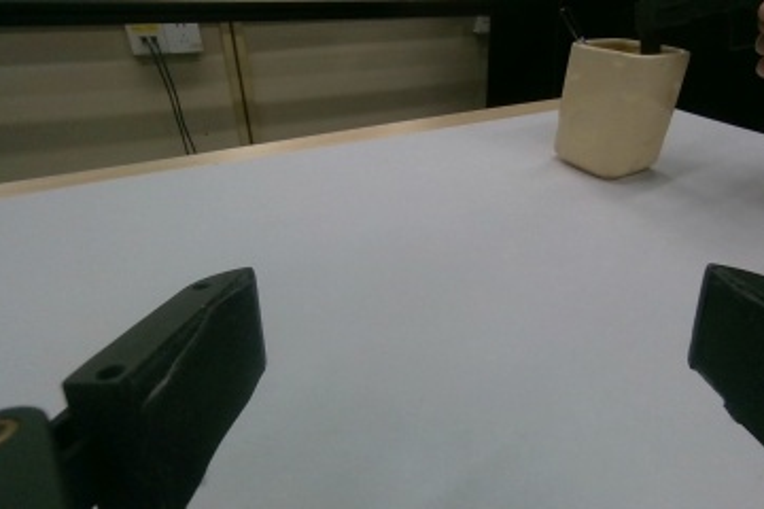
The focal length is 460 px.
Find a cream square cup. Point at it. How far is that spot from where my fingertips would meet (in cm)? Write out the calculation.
Where the fingertips would meet: pixel (470, 285), depth ≈ 11.4 cm
Cream square cup: pixel (622, 83), depth ≈ 37.7 cm
Forward = object depth − fingertip depth = 37.7 − 11.4 = 26.3 cm
Right of the fingertips ≈ 14.8 cm
Down from the fingertips ≈ -14.9 cm
Distance = √(forward² + right² + down²) = √(26.3² + 14.8² + (-14.9)²) = 33.7 cm
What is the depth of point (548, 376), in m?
0.224
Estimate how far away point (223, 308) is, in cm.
8.0
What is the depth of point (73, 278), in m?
0.274
